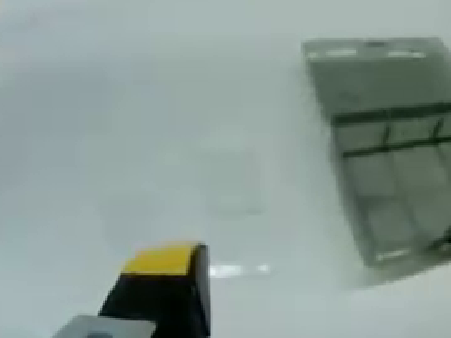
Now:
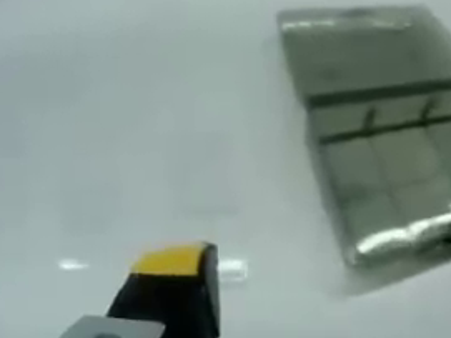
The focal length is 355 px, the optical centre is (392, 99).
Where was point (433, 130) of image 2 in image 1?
[443, 147]
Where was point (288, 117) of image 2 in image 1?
[313, 134]
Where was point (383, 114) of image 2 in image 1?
[398, 132]
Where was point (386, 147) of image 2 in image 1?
[401, 161]
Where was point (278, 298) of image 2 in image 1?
[301, 288]
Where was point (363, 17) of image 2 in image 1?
[381, 47]
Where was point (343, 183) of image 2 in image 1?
[363, 192]
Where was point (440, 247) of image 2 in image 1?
[445, 246]
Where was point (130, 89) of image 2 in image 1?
[171, 106]
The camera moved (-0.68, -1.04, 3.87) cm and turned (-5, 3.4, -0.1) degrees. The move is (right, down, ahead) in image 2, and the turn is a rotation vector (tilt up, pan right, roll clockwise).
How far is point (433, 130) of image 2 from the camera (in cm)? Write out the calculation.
In image 1: (443, 147)
Lens distortion: small
Without the rotation = (443, 147) rotated by (5, -3.4, 0.1) degrees = (421, 116)
Parallax in y = 116 − 130 = -14 px
Pixels from centre = 116 − 99 = 17 px
Depth = (focal length × move down − pixels from centre × move ahead) / parallax = (355 × (-1.04) − 17 × 3.87) / (-14) = (-369.2 − 65.79) / (-14) = -434.99 / (-14) = 31.1 cm
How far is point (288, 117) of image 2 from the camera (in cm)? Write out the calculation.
In image 1: (313, 134)
Lens distortion: small
Without the rotation = (313, 134) rotated by (5, -3.4, 0.1) degrees = (291, 103)
Parallax in y = 103 − 117 = -14 px
Pixels from centre = 103 − 99 = 4 px
Depth = (focal length × move down − pixels from centre × move ahead) / parallax = (355 × (-1.04) − 4 × 3.87) / (-14) = (-369.2 − 15.48) / (-14) = -384.68 / (-14) = 27.5 cm
